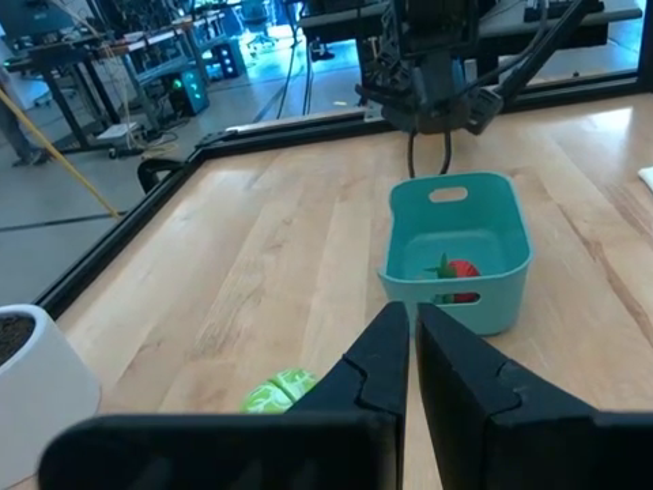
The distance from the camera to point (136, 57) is 4.331 m.
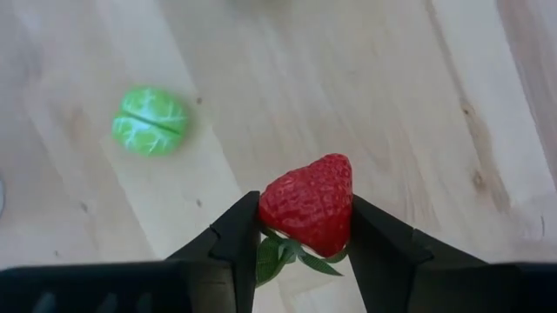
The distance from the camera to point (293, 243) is 0.085 m.
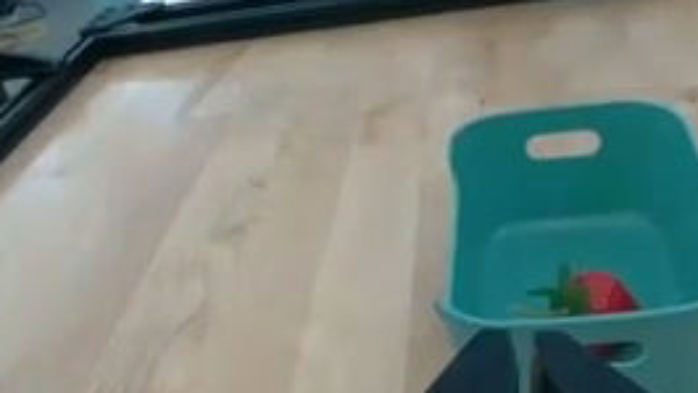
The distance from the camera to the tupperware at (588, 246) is 0.385 m.
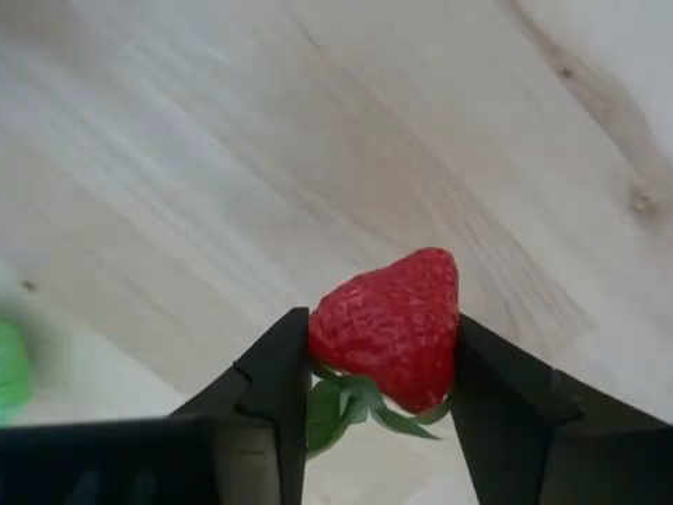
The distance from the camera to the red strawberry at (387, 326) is 0.084 m.
